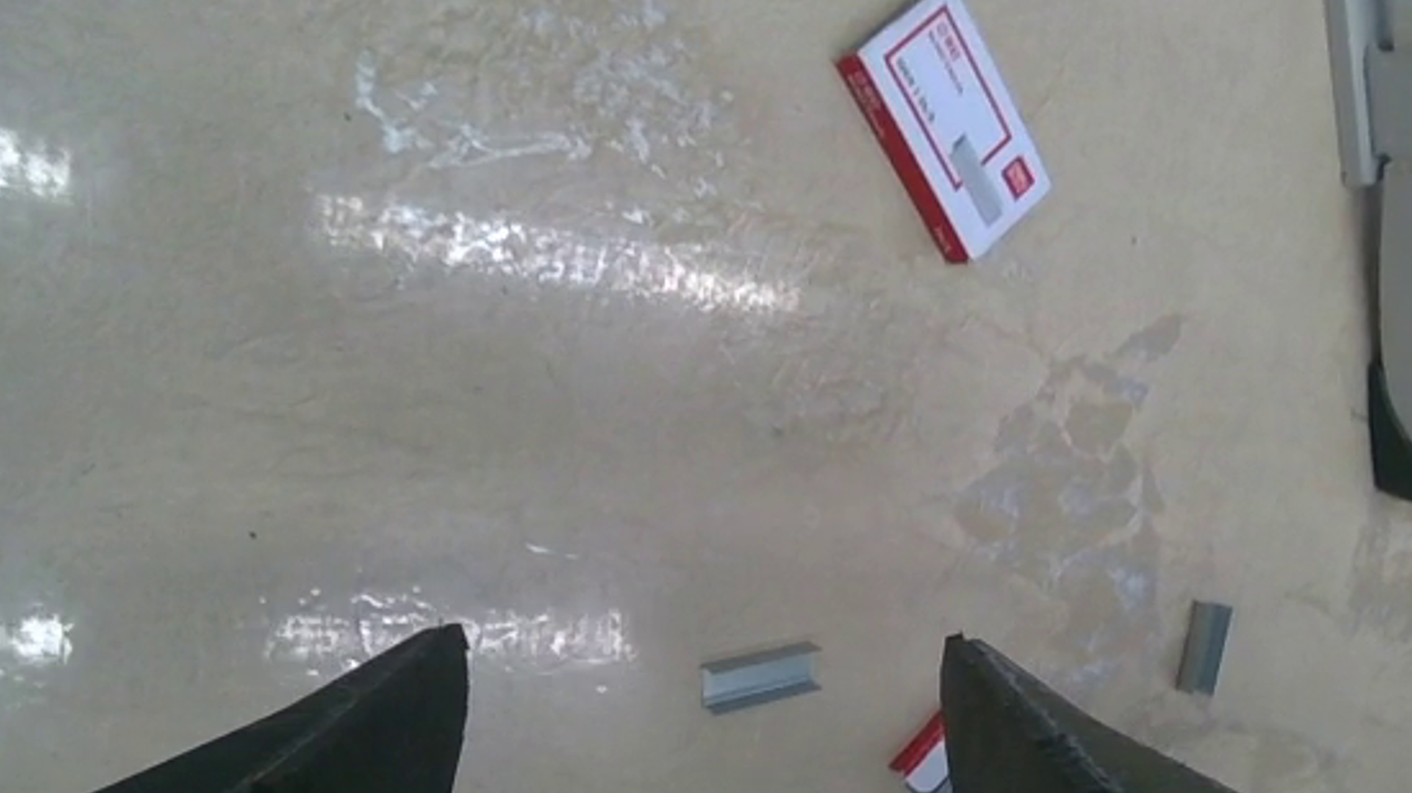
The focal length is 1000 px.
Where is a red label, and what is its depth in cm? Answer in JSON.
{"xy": [943, 119], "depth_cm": 27.8}
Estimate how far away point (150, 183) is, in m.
0.20
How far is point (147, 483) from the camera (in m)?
0.21
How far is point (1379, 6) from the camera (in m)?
0.36
